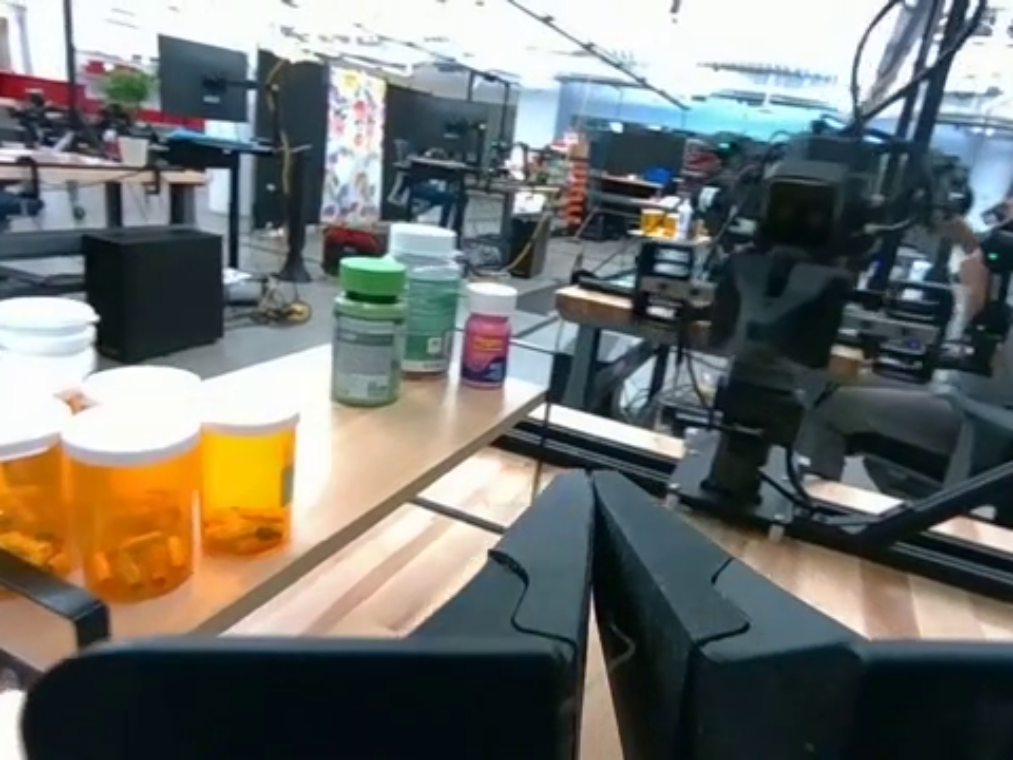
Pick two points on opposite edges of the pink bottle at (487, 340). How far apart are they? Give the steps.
Physical size ≈ 8.3 cm
Endpoints: (483, 388), (492, 283)
Size in the image = √((492 − 483)² + (388 − 283)²) = 105 px
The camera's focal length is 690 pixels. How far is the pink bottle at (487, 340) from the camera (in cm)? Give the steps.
Depth = focal length × physical size / size in the image = 690 × 8.3 / 105 = 54.5 cm
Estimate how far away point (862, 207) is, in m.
0.403
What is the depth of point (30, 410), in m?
0.252
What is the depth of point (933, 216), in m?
0.396
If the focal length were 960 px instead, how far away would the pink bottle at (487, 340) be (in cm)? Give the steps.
Depth = focal length × physical size / size in the image = 960 × 8.3 / 105 = 75.9 cm
